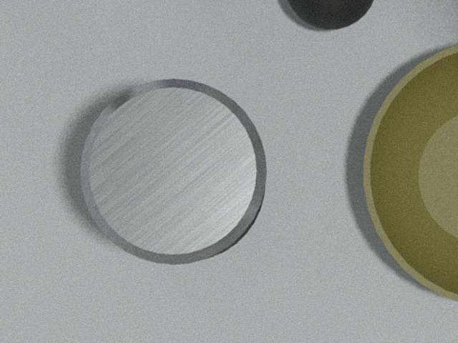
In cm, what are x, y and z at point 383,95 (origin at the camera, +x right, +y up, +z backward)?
(7.3, 3.6, -66.1)

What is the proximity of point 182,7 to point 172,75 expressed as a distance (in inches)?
1.29

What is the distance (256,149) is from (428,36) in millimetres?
149

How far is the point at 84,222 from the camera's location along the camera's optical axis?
66.1cm

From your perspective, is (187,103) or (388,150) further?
(388,150)

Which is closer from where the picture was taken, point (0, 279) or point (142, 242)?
point (142, 242)

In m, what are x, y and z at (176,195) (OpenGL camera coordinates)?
(-0.021, -0.009, -0.551)

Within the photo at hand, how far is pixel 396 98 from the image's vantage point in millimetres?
626

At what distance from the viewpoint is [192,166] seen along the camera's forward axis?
0.55 metres

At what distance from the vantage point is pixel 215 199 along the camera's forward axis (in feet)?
1.80

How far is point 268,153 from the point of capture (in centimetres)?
66.1

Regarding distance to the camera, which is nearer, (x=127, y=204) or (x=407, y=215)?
(x=127, y=204)

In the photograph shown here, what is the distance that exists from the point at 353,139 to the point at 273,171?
1.62 inches

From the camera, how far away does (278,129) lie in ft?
2.17

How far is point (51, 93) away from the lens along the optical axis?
665 mm

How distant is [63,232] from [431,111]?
182 millimetres

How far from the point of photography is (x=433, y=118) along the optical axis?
652 millimetres

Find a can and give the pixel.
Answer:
(174, 171)
